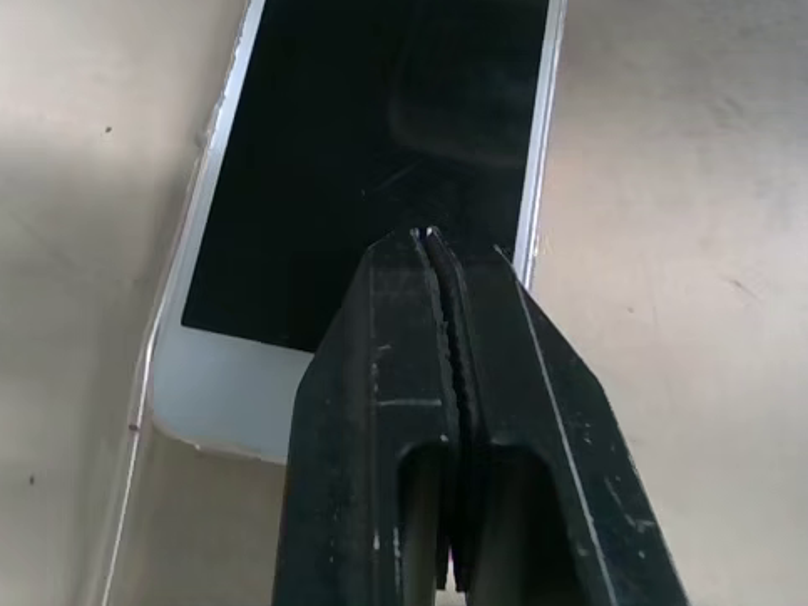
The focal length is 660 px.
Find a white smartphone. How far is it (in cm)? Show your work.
Location: (385, 106)
Opposite edges: (219, 102), (537, 194)
Apparent span = sqrt((537 - 219)^2 + (194 - 102)^2) = 331 px
Physical span ≈ 5.3 cm
Depth = focal length * physical span / apparent span = 660 * 5.3 / 331 = 10.6 cm
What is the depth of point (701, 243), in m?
0.125
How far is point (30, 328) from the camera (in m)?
0.111
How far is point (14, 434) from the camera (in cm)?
10.5
